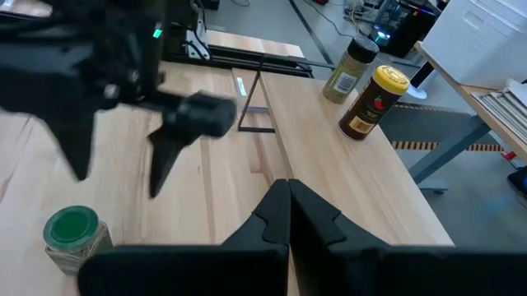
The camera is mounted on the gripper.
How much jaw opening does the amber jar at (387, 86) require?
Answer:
4.5 centimeters.
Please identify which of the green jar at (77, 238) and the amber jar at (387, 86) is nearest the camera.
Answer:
The green jar.
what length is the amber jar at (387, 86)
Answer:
11.5 centimeters.
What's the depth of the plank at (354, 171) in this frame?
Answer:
37.1 centimeters.
